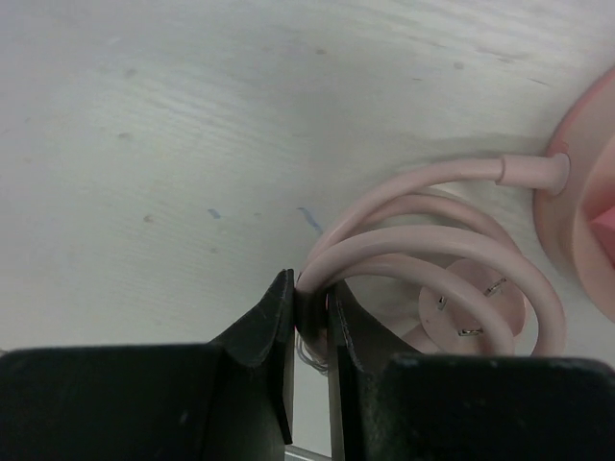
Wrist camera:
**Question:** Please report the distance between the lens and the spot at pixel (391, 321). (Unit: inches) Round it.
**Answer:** 7 inches.

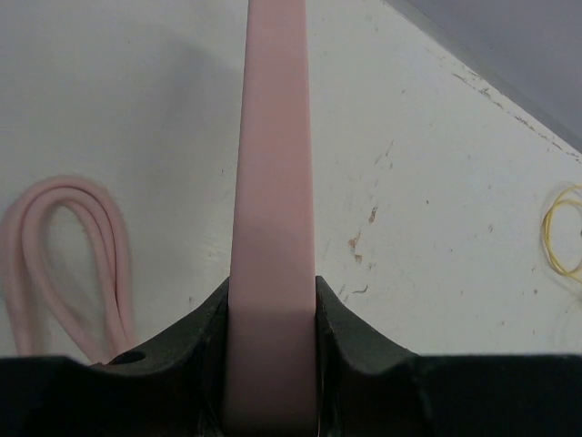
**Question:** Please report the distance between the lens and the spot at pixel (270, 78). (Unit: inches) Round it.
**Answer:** 6 inches.

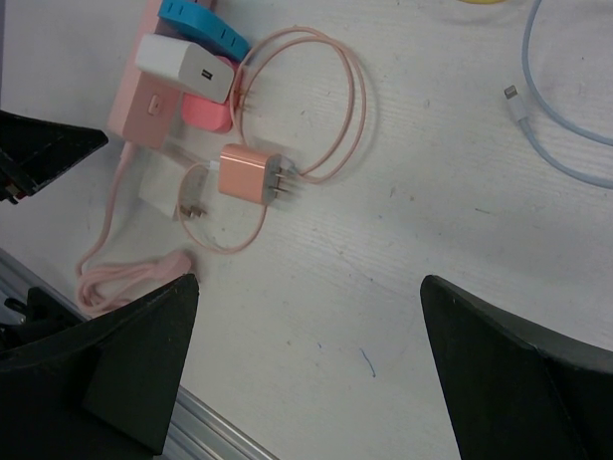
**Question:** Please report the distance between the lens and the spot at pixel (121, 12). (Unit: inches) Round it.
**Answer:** 17 inches.

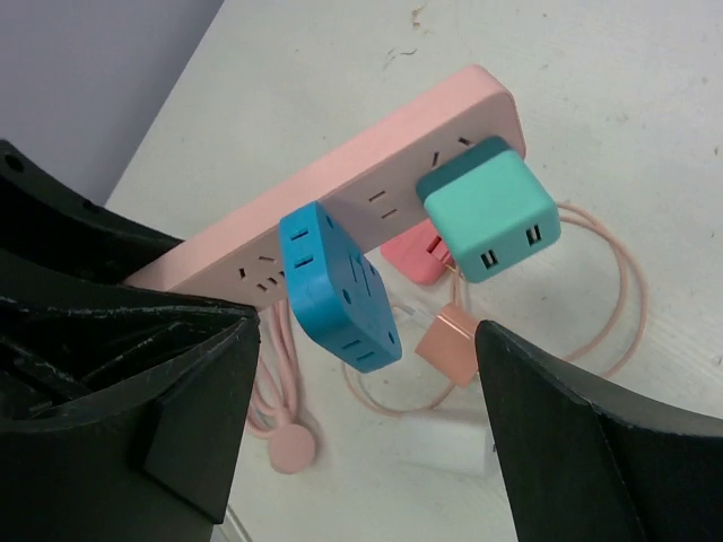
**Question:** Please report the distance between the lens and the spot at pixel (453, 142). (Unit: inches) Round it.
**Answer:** 7 inches.

